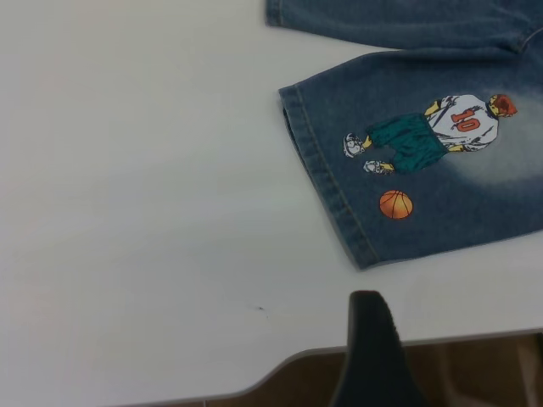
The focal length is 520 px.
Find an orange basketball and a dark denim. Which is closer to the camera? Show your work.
Orange basketball: pixel (394, 203), depth ≈ 40.0 cm
Dark denim: pixel (468, 76), depth ≈ 46.1 cm
Comparison: 40.0 < 46.1
Closer: orange basketball
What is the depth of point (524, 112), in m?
0.44
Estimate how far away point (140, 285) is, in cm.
38.5
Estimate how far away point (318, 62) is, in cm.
48.3
